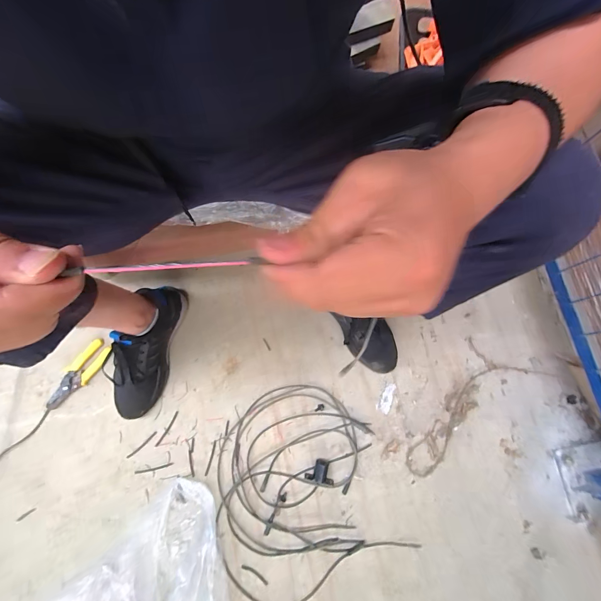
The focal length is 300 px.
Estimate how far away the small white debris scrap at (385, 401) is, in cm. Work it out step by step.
Opposite edges: (392, 383), (382, 413)
Real span: about 7.2 cm
Span in pixels = sqrt((392 - 382)^2 + (413 - 383)^2) = 32 px
Distance = focal length * real span / span in pixels = 300 * 7.2 / 32 = 67.5 cm
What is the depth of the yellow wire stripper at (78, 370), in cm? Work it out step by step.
Opposite edges: (109, 344), (47, 411)
Real span: about 20.2 cm
Span in pixels = sqrt((109 - 47)^2 + (411 - 344)^2) = 91 px
Distance = focal length * real span / span in pixels = 300 * 20.2 / 91 = 66.6 cm
